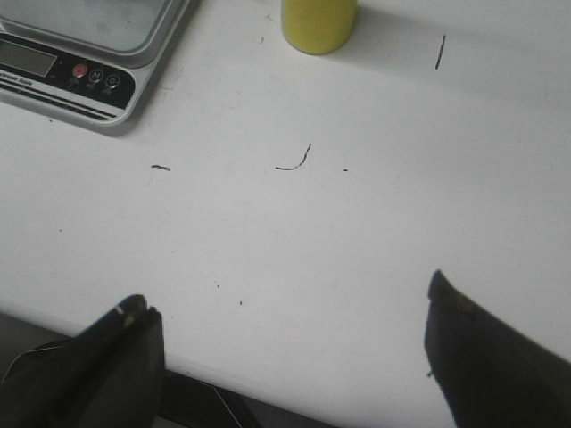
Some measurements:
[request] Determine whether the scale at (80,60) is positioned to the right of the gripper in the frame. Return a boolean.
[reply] False
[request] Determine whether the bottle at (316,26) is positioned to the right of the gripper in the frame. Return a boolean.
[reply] True
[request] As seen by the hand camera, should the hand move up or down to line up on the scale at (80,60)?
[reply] up
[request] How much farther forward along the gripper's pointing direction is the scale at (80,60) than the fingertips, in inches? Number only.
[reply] 11.0
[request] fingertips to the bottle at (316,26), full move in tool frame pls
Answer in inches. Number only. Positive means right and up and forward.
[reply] (0.9, 3.2, 11.6)
